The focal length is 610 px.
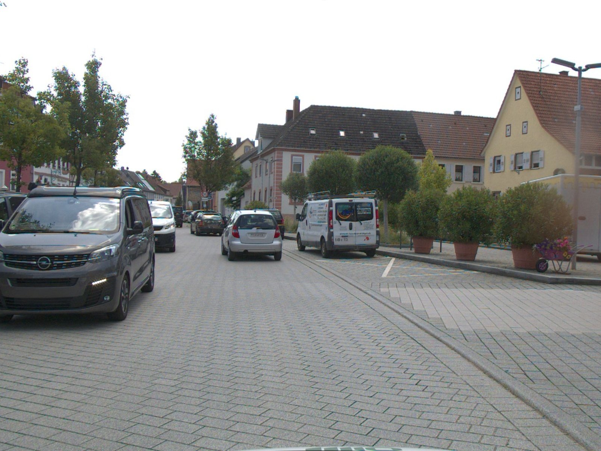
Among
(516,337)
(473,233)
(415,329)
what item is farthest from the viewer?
(473,233)

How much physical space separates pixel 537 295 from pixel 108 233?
7959mm

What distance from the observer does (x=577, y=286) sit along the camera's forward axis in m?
13.0

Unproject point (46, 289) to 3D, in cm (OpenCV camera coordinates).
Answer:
(-357, 86, 865)

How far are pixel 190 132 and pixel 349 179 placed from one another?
28656 mm

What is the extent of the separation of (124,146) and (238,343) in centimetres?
1869

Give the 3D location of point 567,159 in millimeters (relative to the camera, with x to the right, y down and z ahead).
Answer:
(19049, -4494, 42595)

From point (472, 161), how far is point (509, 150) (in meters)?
10.7

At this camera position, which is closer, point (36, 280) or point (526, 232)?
point (36, 280)

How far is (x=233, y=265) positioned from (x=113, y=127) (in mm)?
7863

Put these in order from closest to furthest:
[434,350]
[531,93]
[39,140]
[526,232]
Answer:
[434,350] < [526,232] < [39,140] < [531,93]

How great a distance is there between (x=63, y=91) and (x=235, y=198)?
53.3 metres

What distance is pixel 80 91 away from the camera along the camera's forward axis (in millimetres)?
22625

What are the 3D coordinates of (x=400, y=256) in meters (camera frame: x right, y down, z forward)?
(3.37, 1.01, 20.31)

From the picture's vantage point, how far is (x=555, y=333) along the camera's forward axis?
8.04 metres

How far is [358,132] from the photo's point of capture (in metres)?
59.7

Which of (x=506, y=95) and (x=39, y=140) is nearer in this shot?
(x=39, y=140)

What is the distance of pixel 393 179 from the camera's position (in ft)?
86.7

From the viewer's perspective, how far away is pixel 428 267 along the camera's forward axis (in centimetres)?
1763

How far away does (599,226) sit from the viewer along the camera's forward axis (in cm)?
2012

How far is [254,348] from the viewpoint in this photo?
734 centimetres

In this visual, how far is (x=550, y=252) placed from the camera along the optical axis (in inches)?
554

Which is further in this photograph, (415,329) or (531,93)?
(531,93)
